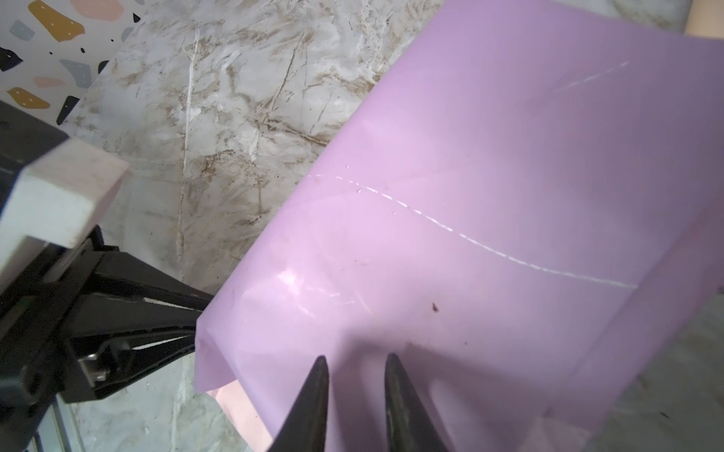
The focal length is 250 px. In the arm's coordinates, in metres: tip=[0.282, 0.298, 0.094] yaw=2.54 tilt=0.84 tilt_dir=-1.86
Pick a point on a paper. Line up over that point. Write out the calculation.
Paper: at (470, 196)
Where the gripper would land: (357, 366)
Error right in the picture ≈ 0.048 m
Error up in the picture ≈ 0.057 m
Picture right, in the arm's axes = (cos(yaw), sin(yaw)) = (cos(2.54), sin(2.54)) = (-0.824, 0.566)
Picture up, in the arm's axes = (-sin(yaw), cos(yaw)) = (-0.566, -0.824)
Move = error right × picture right + error up × picture up = 0.048 × (-0.824, 0.566) + 0.057 × (-0.566, -0.824) = (-0.072, -0.020) m
Goal = tip + move = (0.282, 0.298) + (-0.072, -0.020) = (0.210, 0.278) m
Distance to move = √((-0.072)² + (-0.020)²) = 0.075 m
Already lined up (within 0.02 m)? 0.075 ≥ 0.02, so no
